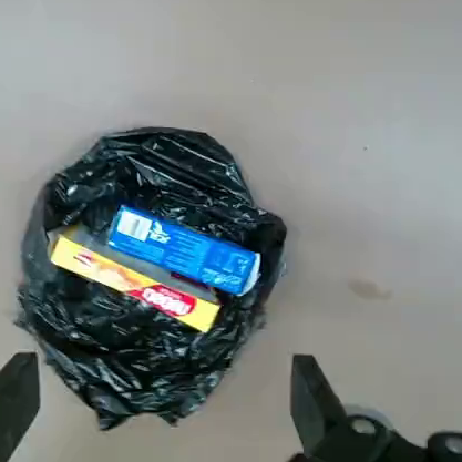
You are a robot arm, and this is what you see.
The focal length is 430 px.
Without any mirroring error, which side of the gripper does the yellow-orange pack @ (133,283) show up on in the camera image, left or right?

left

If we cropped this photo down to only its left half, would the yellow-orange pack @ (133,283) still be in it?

yes

